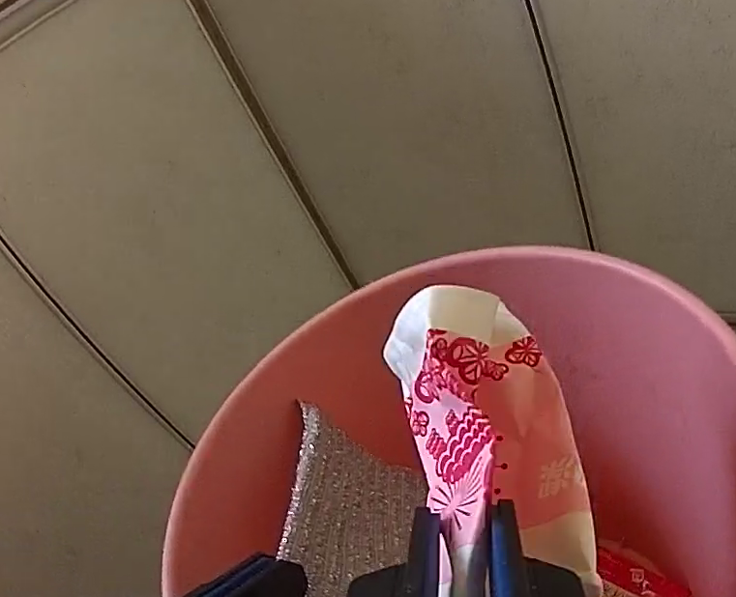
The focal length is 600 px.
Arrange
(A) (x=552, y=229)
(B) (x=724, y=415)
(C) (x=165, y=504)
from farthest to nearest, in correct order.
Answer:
(A) (x=552, y=229)
(C) (x=165, y=504)
(B) (x=724, y=415)

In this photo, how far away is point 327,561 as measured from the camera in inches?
7.80

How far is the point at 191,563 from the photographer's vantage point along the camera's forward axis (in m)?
0.207

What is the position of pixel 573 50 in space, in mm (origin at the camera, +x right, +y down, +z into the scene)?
(191, -250, 526)

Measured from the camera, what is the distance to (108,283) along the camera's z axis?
585 millimetres

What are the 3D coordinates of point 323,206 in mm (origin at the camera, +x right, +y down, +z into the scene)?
(-64, -131, 838)

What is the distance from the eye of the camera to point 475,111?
62.8 cm

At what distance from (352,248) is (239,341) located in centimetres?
23.3

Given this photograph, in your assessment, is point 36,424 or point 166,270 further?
point 166,270

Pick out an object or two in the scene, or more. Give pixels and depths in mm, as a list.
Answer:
- crushed paper cup (458, 408): 126 mm
- scourer (342, 504): 212 mm

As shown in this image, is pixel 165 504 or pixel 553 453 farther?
pixel 165 504

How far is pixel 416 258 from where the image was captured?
2.758ft

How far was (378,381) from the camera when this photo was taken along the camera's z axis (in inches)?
11.29

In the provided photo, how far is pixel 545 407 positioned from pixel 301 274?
0.722 metres

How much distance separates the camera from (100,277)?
1.892 ft

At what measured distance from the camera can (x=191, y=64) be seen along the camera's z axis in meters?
0.663

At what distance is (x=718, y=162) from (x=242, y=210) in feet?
1.835

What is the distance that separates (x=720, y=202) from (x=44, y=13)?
741mm
